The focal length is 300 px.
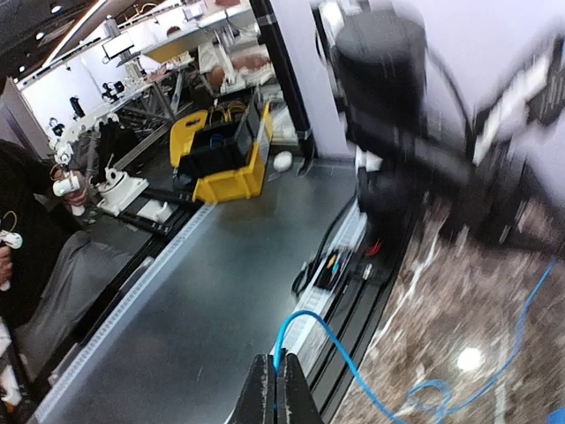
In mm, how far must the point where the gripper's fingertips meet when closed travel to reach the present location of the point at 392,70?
157

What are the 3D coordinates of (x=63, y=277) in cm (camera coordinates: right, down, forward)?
(-63.3, 19.5, 74.2)

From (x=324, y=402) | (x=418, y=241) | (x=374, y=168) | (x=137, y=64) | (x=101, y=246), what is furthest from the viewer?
(x=137, y=64)

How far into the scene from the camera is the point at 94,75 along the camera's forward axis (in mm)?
2621

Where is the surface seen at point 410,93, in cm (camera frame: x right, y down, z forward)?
(8.4, -7.3, 16.3)

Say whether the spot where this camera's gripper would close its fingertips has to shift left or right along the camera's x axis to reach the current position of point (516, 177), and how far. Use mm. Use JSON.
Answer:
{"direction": "right", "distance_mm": 137}

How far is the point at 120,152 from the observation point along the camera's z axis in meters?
2.91

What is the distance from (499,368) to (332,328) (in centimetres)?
24.7

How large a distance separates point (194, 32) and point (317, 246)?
2.033 feet

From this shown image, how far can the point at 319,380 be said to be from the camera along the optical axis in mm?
367

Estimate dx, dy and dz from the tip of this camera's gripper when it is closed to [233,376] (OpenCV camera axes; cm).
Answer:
(-6.0, 18.9, 30.5)

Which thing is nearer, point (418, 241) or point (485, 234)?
point (485, 234)

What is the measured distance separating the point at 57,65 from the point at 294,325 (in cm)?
329.1

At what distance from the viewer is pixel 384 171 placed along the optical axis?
1.297 ft

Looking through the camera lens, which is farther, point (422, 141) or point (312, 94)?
point (312, 94)

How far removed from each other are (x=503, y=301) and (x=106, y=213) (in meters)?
1.03

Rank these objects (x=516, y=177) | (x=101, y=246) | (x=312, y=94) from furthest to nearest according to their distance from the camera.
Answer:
1. (x=101, y=246)
2. (x=312, y=94)
3. (x=516, y=177)

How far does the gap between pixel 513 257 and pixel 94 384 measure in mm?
768

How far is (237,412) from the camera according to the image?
0.06m

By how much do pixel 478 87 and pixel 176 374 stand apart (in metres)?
0.71

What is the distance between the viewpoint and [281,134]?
895mm

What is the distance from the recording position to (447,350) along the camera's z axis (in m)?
0.33

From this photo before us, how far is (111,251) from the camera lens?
30.74 inches

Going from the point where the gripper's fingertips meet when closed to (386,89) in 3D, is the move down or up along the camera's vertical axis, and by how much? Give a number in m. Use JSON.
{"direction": "up", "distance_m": 0.125}

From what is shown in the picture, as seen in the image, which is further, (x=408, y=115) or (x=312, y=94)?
(x=312, y=94)

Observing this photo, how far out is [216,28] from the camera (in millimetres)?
704

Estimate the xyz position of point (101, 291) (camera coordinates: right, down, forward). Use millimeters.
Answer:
(-453, 207, 685)
